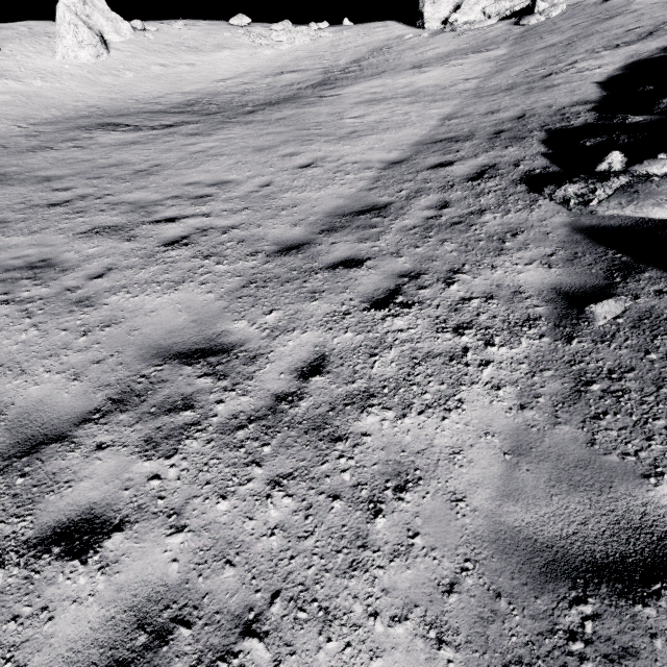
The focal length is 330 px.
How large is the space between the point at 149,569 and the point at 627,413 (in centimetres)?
388

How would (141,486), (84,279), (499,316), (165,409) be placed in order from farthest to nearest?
(84,279), (499,316), (165,409), (141,486)

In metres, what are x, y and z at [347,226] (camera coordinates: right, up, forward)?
(0.25, 1.90, 5.93)

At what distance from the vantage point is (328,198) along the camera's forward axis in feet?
22.9

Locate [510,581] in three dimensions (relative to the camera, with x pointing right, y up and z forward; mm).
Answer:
(1156, -1619, 2182)

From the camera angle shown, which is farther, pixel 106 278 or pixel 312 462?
pixel 106 278

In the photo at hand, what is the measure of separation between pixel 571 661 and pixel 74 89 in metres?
26.7

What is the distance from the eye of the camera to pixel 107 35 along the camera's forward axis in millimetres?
21250

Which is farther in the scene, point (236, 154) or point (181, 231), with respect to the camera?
point (236, 154)

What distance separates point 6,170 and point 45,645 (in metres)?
13.0

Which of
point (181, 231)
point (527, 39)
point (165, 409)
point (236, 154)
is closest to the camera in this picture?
point (165, 409)

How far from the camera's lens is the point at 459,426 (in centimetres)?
297

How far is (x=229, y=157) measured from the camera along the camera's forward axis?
9383 mm

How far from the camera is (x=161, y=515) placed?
2607 mm

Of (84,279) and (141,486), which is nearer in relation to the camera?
(141,486)

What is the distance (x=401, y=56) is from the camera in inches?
701

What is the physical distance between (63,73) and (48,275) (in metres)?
21.6

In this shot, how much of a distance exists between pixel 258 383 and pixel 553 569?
280cm

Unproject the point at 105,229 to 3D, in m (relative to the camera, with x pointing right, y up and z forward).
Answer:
(-4.45, 2.03, 6.52)

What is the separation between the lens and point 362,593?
2.18 meters

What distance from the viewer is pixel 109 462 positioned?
9.71ft

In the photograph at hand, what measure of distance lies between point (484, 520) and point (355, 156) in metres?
8.51

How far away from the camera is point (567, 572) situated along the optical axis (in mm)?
2176
